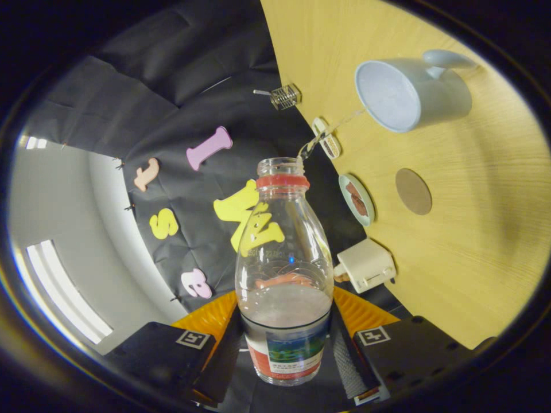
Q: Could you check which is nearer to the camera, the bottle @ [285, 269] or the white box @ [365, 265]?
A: Closer: the bottle
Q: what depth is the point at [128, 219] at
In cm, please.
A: 127cm, roughly.
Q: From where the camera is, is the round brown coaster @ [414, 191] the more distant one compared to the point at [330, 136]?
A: No
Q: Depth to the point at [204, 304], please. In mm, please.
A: The depth is 1068mm.
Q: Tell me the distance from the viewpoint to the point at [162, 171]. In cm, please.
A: Looks like 104cm.
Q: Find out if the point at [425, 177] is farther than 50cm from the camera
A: No
